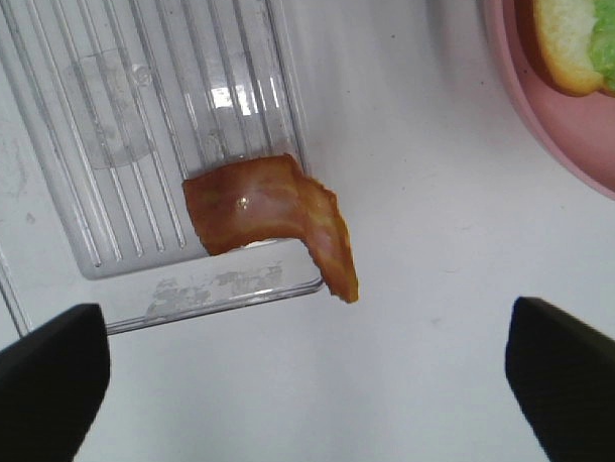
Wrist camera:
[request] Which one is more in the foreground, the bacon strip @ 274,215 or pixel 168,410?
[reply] The bacon strip @ 274,215.
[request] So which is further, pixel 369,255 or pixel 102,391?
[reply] Pixel 369,255.
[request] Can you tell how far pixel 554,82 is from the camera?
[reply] 212 millimetres.
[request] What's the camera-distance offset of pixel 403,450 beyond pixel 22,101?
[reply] 68 millimetres.
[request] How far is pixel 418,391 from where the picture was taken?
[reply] 285 millimetres.
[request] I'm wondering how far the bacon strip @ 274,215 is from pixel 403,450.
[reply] 161 millimetres.
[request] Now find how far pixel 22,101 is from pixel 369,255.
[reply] 182 millimetres.
